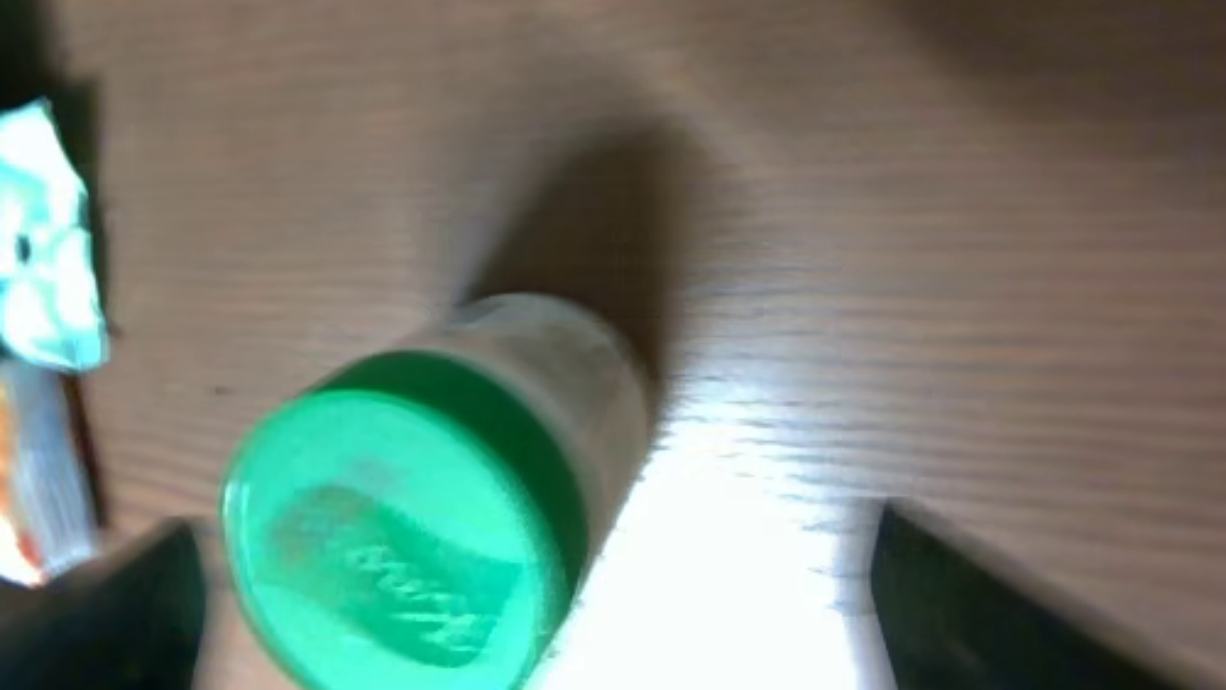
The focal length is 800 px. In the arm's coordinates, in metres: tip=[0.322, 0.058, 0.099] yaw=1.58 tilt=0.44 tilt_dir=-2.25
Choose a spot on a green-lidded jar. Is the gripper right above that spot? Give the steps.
Green-lidded jar: at (427, 485)
Going straight down, the gripper lands at: (674, 364)
Error right in the picture ≈ -0.025 m
Error up in the picture ≈ -0.002 m
Picture right, in the arm's axes = (cos(yaw), sin(yaw)) = (cos(1.58), sin(1.58)) = (-0.009, 1.000)
Picture up, in the arm's axes = (-sin(yaw), cos(yaw)) = (-1.000, -0.009)
Move = error right × picture right + error up × picture up = -0.025 × (-0.009, 1.000) + (-0.002) × (-1.000, -0.009) = (0.002, -0.025) m
Target = tip + move = (0.322, 0.058) + (0.002, -0.025) = (0.324, 0.033) m
Distance to move = √(0.002² + (-0.025)²) = 0.025 m
Lined up (within 0.02 m)? 0.025 ≥ 0.02, so no
